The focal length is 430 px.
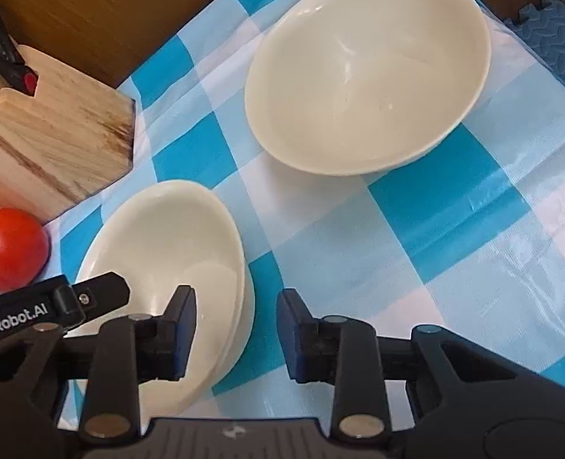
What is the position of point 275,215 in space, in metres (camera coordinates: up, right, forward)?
(0.007, -0.004, 0.223)

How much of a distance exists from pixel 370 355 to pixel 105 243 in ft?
0.50

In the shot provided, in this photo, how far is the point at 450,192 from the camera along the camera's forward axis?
180 millimetres

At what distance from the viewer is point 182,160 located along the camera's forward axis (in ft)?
0.90

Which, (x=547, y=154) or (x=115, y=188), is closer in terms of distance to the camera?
(x=547, y=154)

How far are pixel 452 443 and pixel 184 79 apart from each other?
0.31 metres

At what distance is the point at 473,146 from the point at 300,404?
0.450 ft

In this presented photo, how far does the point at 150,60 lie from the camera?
0.33m

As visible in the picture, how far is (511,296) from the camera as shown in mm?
153

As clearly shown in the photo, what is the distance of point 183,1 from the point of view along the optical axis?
1.014ft

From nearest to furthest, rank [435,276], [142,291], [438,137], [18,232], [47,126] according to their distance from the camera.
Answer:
[438,137], [435,276], [142,291], [47,126], [18,232]

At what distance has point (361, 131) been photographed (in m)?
0.21

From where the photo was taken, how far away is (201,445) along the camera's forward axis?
0.05 m

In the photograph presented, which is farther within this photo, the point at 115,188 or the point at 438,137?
the point at 115,188

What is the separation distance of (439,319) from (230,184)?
0.14 metres

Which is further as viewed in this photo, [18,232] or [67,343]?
[18,232]

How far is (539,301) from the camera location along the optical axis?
146 mm

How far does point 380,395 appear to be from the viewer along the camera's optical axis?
0.07m

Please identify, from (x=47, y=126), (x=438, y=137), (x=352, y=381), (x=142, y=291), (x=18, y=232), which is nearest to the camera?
(x=352, y=381)

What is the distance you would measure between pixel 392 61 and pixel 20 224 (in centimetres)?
28.8

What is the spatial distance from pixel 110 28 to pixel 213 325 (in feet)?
0.84

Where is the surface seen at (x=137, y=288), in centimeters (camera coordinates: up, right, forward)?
(-2.9, -7.0, 20.0)

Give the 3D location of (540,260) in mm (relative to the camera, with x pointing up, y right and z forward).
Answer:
(-14, 103, 151)
